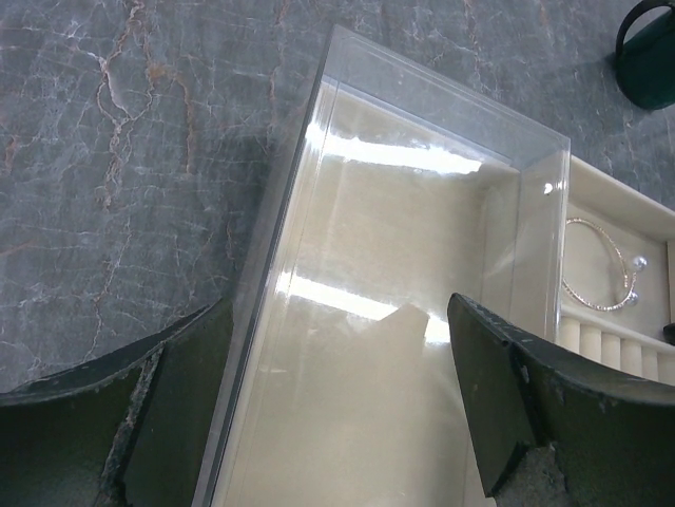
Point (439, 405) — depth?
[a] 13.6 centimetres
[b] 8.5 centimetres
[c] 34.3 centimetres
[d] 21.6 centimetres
d

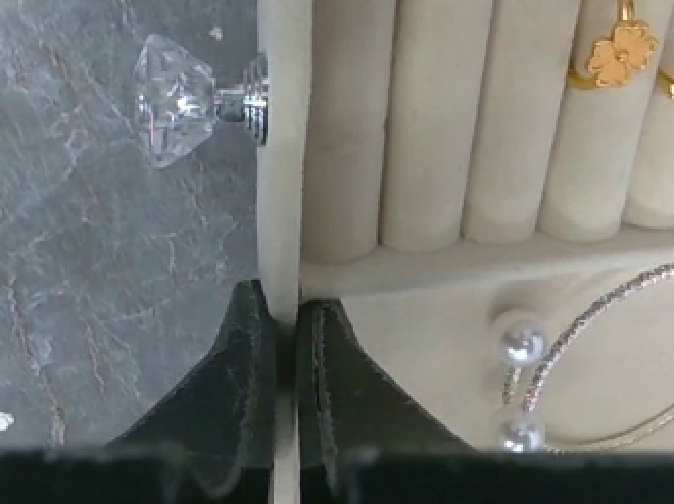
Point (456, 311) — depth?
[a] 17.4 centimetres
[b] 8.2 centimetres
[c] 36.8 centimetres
a

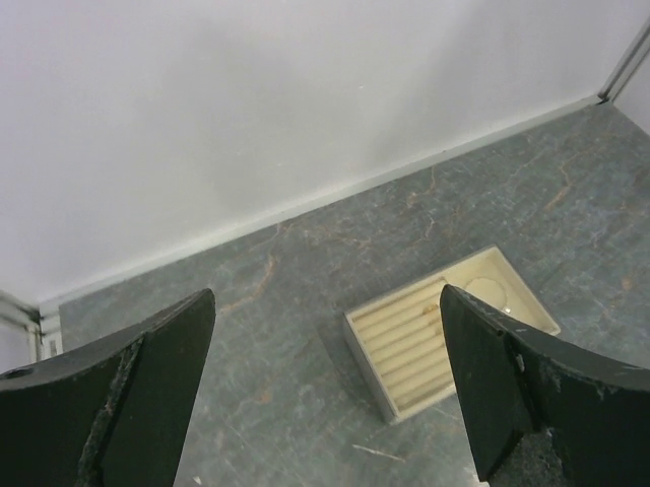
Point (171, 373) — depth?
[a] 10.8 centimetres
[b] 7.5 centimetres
a

